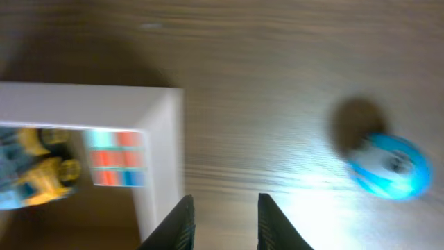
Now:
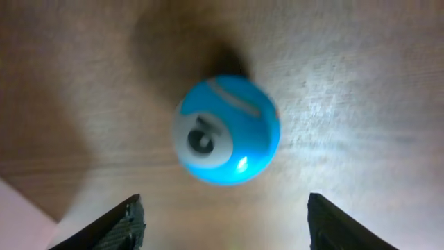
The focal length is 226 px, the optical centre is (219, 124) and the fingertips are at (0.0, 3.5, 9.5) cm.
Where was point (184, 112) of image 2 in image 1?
[382, 147]
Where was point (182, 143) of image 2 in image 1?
[375, 163]
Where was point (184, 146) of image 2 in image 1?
[377, 165]
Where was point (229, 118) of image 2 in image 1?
[414, 158]
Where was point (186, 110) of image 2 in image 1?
[383, 146]
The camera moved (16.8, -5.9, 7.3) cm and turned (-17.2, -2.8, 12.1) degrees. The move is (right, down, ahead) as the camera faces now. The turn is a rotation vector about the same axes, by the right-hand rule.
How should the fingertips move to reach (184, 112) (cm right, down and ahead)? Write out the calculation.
Match in image 1: (382, 147)
Lens distortion: small
Corrected for the turn = (382, 147) rotated by (17.2, 2.8, -12.1) degrees = (400, 39)
Shift in x = 400 − 184 = 216 px
Pixels from centre = 400 − 219 = 181 px
Depth = (focal length × move right − pixels from centre × move ahead) ÷ shift = (226 × 16.8 − 181 × 7.3) ÷ 216 = (3796.8 − 1321.3) ÷ 216 = 2475.5 ÷ 216 = 11.5 cm
Right of the camera = (x − centre x) × depth ÷ focal length = (184 − 219) × 11.5 ÷ 226 = -1.8 cm
Down from the camera = (y − centre y) × depth ÷ focal length = (112 − 124) × 11.5 ÷ 226 = -0.6 cm
From the fingertips = (right, down, depth) − fingertips = (-1.8, -0.6, 11.5) − (0.0, 3.5, 9.5) = (-1.8, -4.1, 2.0) cm
Between the fingers? no
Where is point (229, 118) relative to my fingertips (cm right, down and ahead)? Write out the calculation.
Match in image 1: (414, 158)
Lens distortion: small
Corrected for the turn = (414, 158) rotated by (17.2, 2.8, -12.1) degrees = (436, 44)
Shift in x = 436 − 229 = 207 px
Pixels from centre = 436 − 219 = 217 px
Depth = (focal length × move right − pixels from centre × move ahead) ÷ shift = (226 × 16.8 − 217 × 7.3) ÷ 207 = (3796.8 − 1584.1) ÷ 207 = 2212.7 ÷ 207 = 10.7 cm
Right of the camera = (x − centre x) × depth ÷ focal length = (229 − 219) × 10.7 ÷ 226 = 0.5 cm
Down from the camera = (y − centre y) × depth ÷ focal length = (118 − 124) × 10.7 ÷ 226 = -0.3 cm
From the fingertips = (right, down, depth) − fingertips = (0.5, -0.3, 10.7) − (0.0, 3.5, 9.5) = (0.5, -3.8, 1.2) cm
Between the fingers? no
